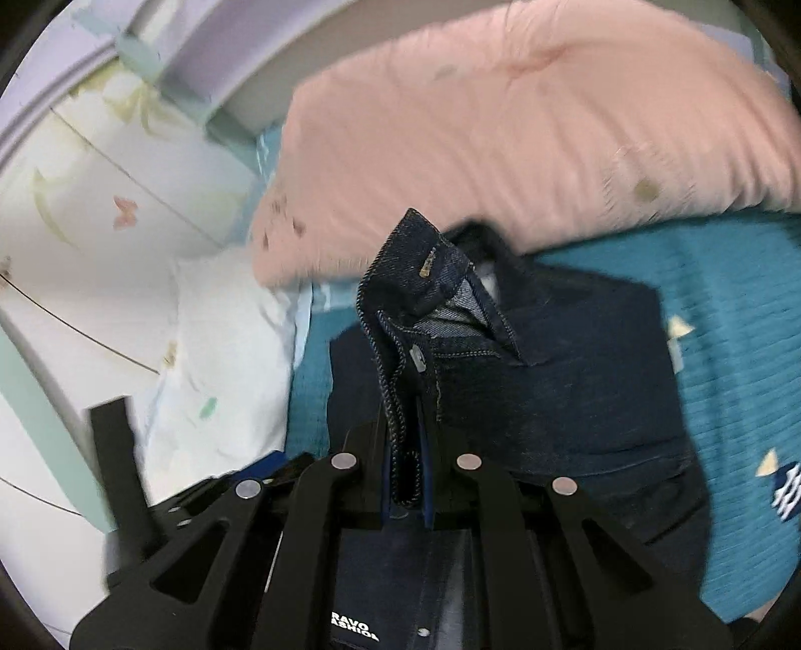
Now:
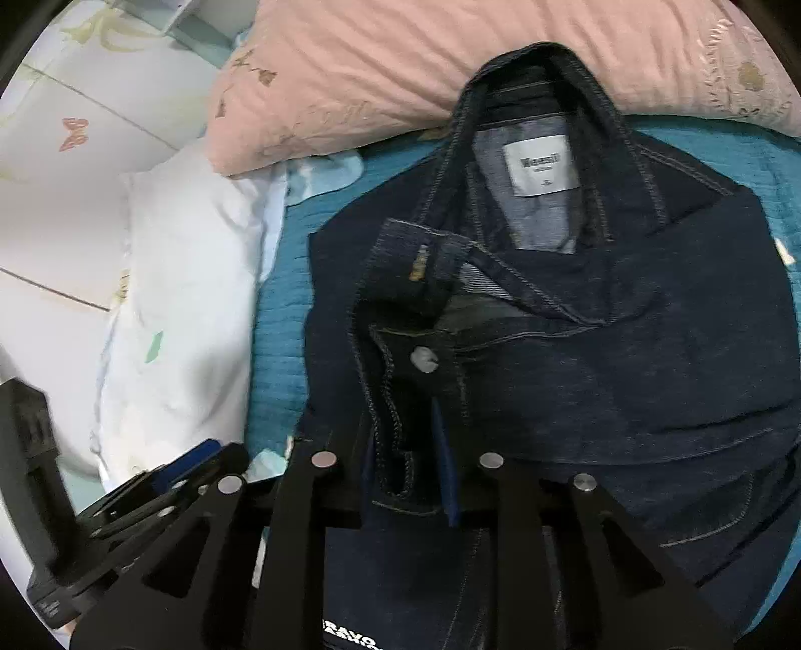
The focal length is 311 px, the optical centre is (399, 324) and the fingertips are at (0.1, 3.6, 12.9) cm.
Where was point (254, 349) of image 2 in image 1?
[289, 415]
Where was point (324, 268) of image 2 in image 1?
[340, 362]
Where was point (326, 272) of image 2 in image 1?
[341, 364]
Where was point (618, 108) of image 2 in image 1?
[526, 251]
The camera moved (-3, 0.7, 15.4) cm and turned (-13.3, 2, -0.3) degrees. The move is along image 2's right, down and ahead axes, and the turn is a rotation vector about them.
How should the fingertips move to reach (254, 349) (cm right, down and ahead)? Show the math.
Same point in image 1: (289, 415)
Lens distortion: small
With the camera's turn undone = (289, 415) rotated by (13.3, -2, 0.3) degrees = (281, 340)
Disparity in x = 281 - 254 = 27 px
Pixels from centre = 281 - 399 = -118 px
Depth = (focal length · move right - pixels from centre · move ahead) / disparity = (311 · (-3) - (-118) · 15.4) / 27 = (-933 - (-1817.2)) / 27 = 884.2 / 27 = 32.7 cm
Right of the camera ≈ -16.6 cm
Down from the camera ≈ 2.9 cm
Offset = (right, down, depth) - fingertips = (-16.6, 2.9, 32.7) - (0.1, 3.6, 12.9) = (-16.7, -0.7, 19.8) cm
Between the fingers? no
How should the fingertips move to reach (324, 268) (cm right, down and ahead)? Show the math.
Same point in image 1: (340, 362)
Lens distortion: too large to triangulate
Depth ≈ 27.0 cm
Right of the camera ≈ -6.8 cm
Down from the camera ≈ -5.0 cm
Offset = (right, down, depth) - fingertips = (-6.8, -5.0, 27.0) - (0.1, 3.6, 12.9) = (-6.9, -8.6, 14.1) cm
Between the fingers? no
